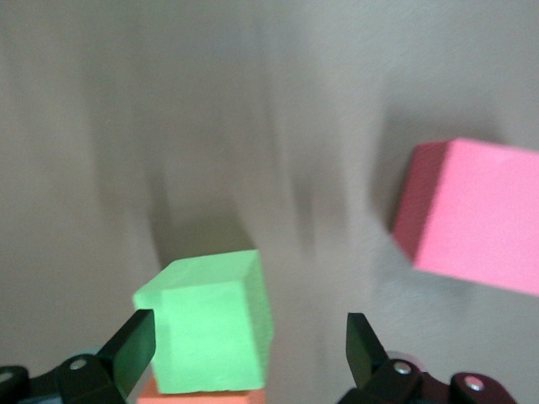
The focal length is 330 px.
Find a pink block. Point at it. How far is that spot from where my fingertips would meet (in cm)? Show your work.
Where the fingertips would meet: pixel (251, 329), depth ≈ 16.4 cm
Pink block: pixel (466, 222), depth ≈ 14.4 cm
Forward = object depth - fingertip depth = 14.4 - 16.4 = -2.0 cm
Right of the fingertips ≈ 9.7 cm
Down from the fingertips ≈ -5.5 cm
Total distance = √(forward² + right² + down²) = √((-2.0)² + 9.7² + (-5.5)²) = 11.3 cm
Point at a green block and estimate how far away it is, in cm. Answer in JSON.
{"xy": [208, 302], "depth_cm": 16.3}
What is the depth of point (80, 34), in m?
0.214
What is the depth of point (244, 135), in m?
0.209
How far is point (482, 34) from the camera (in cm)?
18.1
